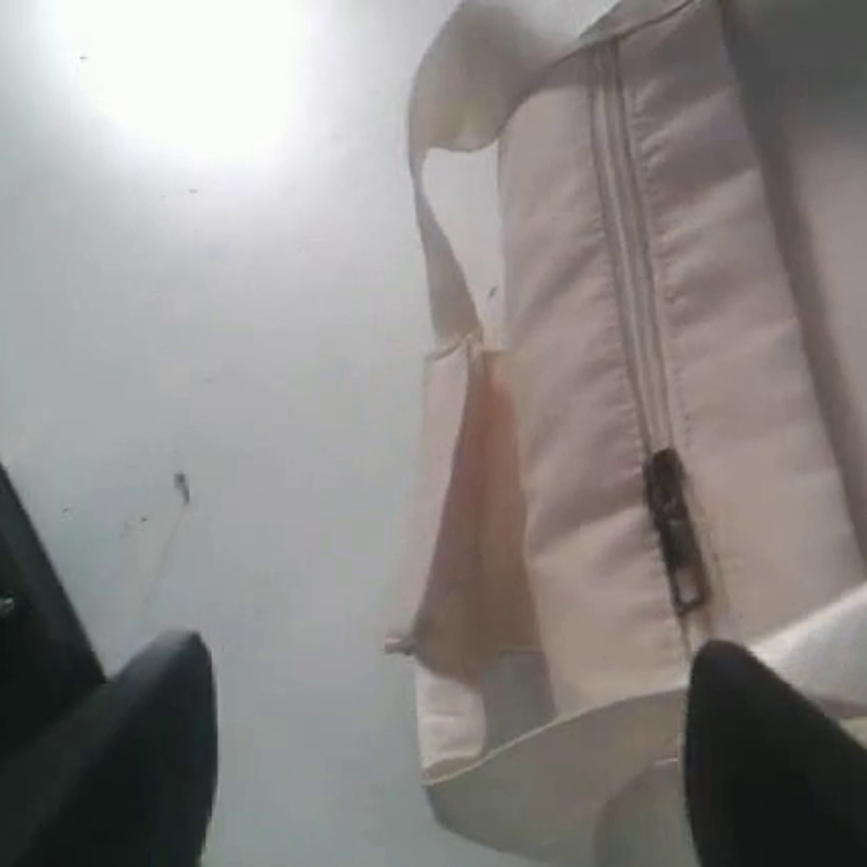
If the end effector wanted to touch the pale webbing strap at (x=497, y=45), how should it shift along each of its own axes? (in cm) No need to be exact. Leave out the unit. Count right and down and forward as positive. (+2, -8, +22)
